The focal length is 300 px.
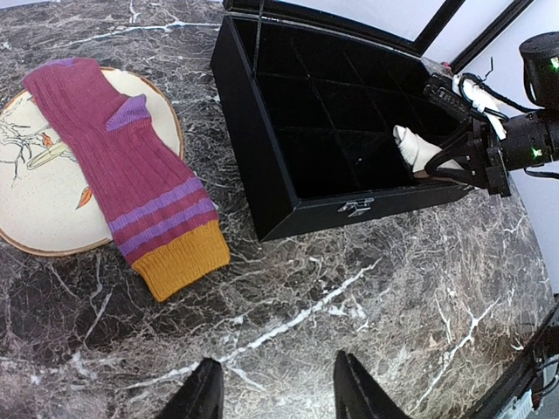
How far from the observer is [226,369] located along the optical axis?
21.7 centimetres

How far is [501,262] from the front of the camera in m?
0.421

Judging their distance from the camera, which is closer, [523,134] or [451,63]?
[523,134]

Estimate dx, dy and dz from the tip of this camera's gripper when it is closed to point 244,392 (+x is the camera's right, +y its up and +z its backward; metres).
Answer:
(-0.024, -0.096, -0.123)

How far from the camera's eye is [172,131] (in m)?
0.257

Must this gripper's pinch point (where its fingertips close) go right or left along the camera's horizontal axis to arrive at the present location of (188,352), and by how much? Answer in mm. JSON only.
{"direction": "left", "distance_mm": 68}

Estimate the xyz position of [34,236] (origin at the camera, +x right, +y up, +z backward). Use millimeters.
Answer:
(-185, -20, -183)

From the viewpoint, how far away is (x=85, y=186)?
22.2 centimetres

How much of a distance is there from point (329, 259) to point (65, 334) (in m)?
0.250

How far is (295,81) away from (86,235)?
0.256m

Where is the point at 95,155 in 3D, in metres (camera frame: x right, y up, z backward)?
(-0.153, 0.048, -0.227)

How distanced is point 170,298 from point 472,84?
33.7 cm

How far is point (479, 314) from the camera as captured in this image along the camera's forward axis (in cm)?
34.8

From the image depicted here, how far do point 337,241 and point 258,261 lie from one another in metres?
0.091

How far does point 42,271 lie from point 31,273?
10 millimetres

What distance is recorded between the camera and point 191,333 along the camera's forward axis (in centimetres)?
22.0

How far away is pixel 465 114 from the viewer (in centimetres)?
24.7

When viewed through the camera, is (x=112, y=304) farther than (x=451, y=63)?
No

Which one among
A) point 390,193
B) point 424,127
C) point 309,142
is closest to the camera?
point 390,193

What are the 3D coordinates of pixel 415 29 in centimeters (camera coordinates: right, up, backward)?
(23.7, 30.1, -39.5)

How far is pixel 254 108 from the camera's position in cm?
24.7

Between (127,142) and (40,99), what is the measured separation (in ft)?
0.359

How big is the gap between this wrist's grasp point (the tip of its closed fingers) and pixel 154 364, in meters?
0.157

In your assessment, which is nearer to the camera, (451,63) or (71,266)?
(71,266)

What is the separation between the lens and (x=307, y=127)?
0.282 metres

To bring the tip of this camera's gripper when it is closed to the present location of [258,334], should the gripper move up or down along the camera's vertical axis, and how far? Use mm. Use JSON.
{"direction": "down", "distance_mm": 53}

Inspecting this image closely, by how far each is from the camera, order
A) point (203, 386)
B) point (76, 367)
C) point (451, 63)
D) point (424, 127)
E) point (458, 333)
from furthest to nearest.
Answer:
point (451, 63) → point (424, 127) → point (458, 333) → point (76, 367) → point (203, 386)
